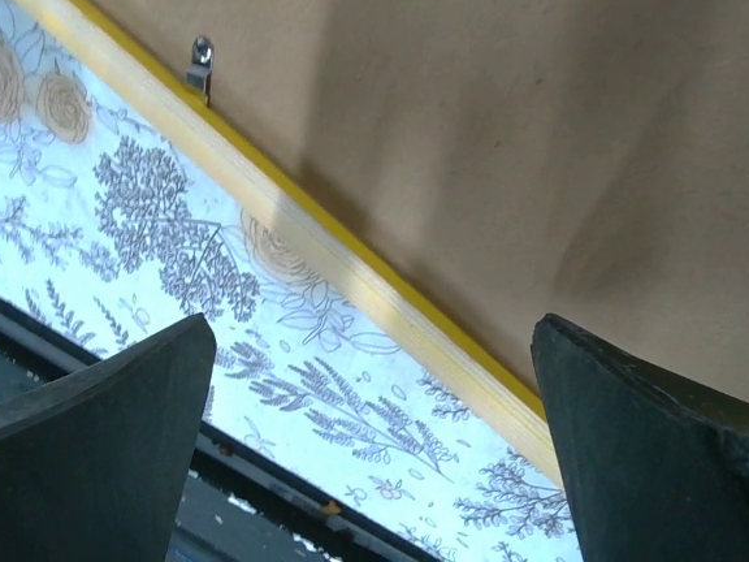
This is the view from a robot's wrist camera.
Question: how much left or right till im lined up with the small metal clip at (198, 74)
Answer in cm. A rough figure will do.
Answer: left by 5

Question: How deep is the small metal clip at (198, 74) relative to the fingertips, in the gripper's pointing direction in cm? A rough figure will do. Number only.
Answer: 7

